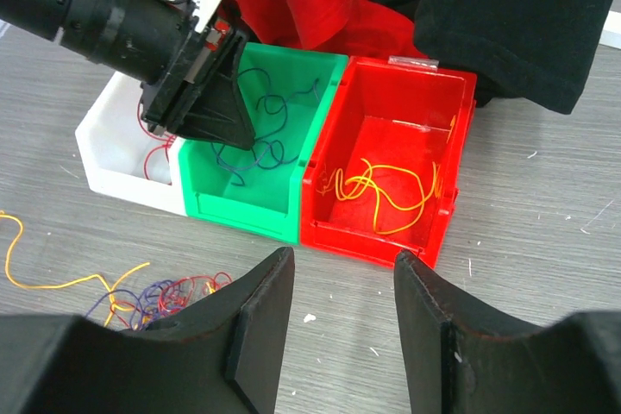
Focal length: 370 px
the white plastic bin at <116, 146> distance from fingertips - 36.1 centimetres
